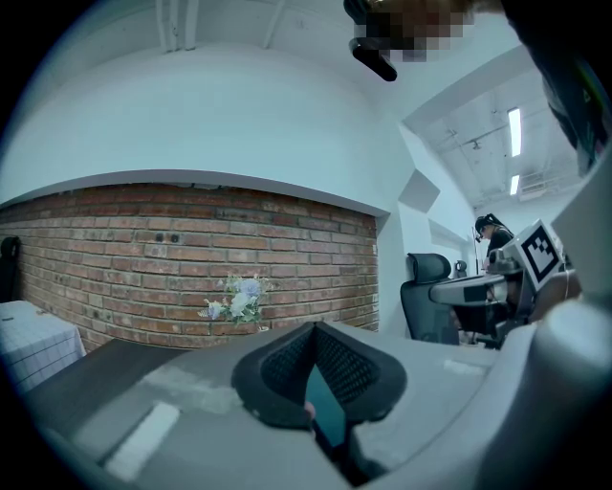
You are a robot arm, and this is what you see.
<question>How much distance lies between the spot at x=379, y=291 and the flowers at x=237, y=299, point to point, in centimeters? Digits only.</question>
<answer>80.0</answer>
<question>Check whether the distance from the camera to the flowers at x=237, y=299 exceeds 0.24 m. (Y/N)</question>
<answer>Y</answer>
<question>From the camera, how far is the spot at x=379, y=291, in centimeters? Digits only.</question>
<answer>83.8</answer>
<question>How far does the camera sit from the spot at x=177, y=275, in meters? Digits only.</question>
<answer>0.432</answer>
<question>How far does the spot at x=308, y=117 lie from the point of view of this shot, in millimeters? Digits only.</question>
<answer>611</answer>
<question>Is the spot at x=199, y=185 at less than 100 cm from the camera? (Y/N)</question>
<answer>Y</answer>
